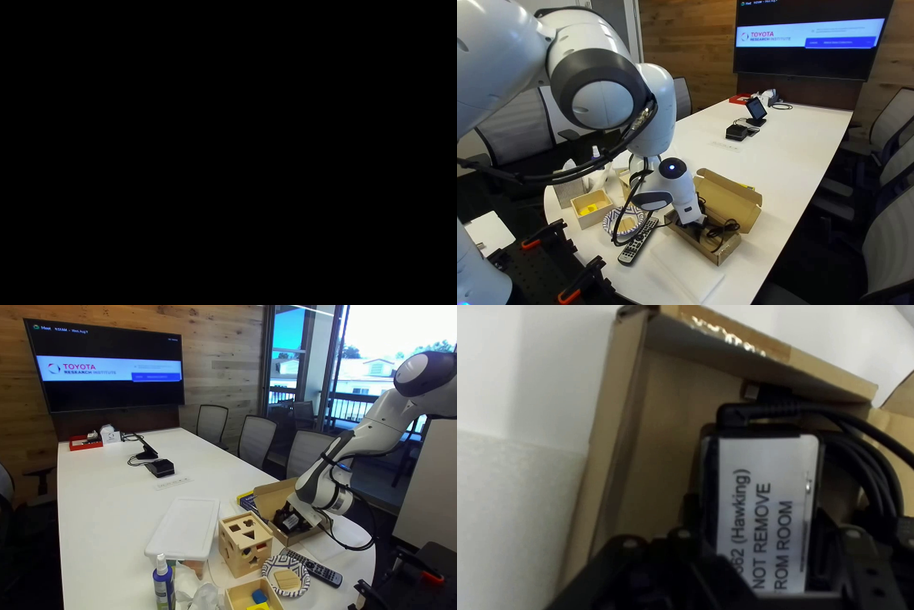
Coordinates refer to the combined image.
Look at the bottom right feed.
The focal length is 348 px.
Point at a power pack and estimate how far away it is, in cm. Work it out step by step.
Position in the image: (763, 504)
Edges: (700, 506), (814, 511)
Apparent size = √((814 - 700)² + (511 - 506)²) = 114 px
Real size ≈ 4.7 cm
Depth = focal length · real size / apparent size = 348 · 4.7 / 114 = 14.3 cm
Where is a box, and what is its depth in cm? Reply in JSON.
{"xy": [606, 433], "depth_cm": 13.9}
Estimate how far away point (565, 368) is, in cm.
14.8
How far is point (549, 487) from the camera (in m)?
0.15
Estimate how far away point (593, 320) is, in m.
0.15
